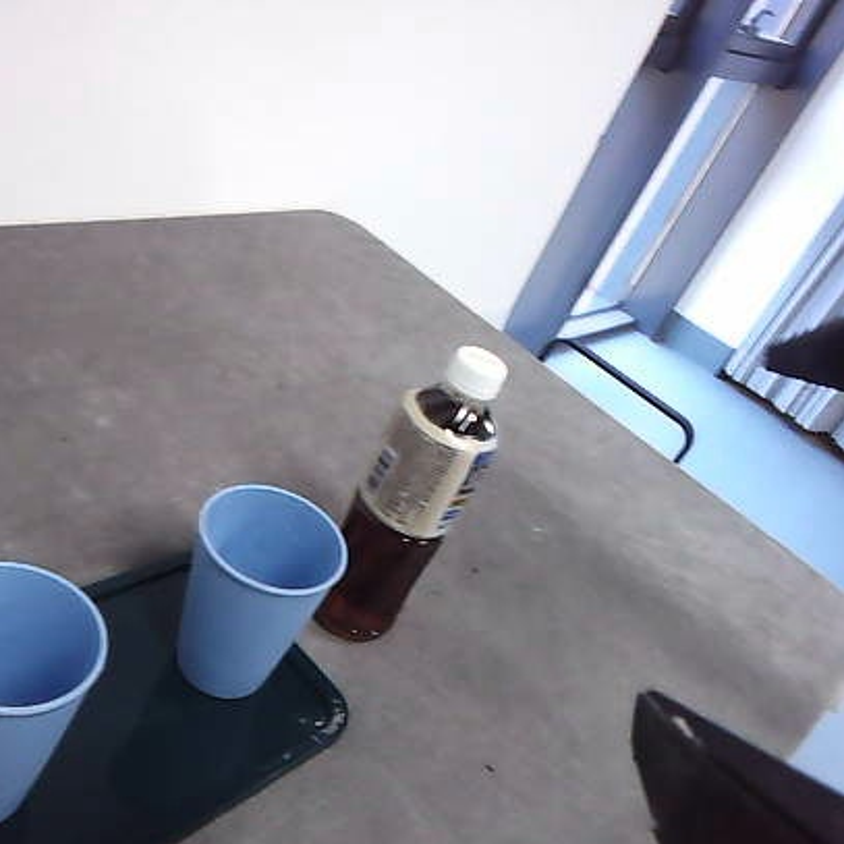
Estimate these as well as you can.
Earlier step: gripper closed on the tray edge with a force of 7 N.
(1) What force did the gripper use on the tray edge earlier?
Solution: It used 7 N.
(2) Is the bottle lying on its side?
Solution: No, it's standing upright on the table.
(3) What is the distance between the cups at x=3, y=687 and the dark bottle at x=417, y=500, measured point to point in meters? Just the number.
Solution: 0.251
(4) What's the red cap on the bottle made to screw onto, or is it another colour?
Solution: The cap is white, not red.
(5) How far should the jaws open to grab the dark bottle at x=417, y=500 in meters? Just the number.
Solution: 0.060
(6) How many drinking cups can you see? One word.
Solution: Two
